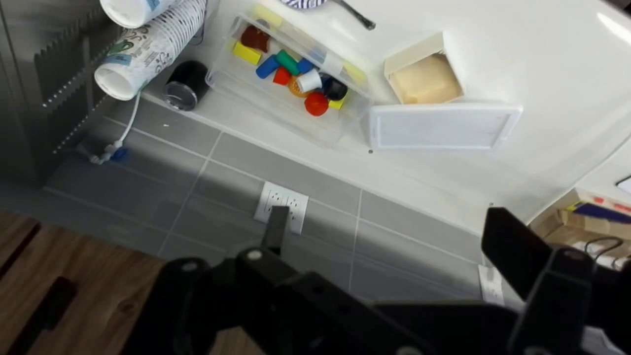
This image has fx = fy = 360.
Estimate how far pixel <342, 237> lies from pixel <2, 61> in the physical scene. (Unit: meters) Digits only.
=> 0.624
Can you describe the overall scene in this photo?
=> A white countertop meets a wall of grey tiles, seen at a tilted angle. On the counter are paper cups, a clear bin of small colorful items, and a small open box beside a white rectangular object. Dark gripper parts are visible along the bottom of the picture.
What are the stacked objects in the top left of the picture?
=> Disposable paper cups
Pick the farther one: pixel <392, 216> or the counter located at <517, 59>.
=> pixel <392, 216>
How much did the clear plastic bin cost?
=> The photo can't show that.
If you stretched a string from the counter located at <517, 59> straight to pixel <551, 138>, how long would it be? (Unit: meters) Digits only.
=> 0.218
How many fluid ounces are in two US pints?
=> Two US pints contain 32 US fluid ounces.
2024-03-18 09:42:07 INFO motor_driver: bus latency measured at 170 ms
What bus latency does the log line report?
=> The log line reports a bus latency of 170 ms.
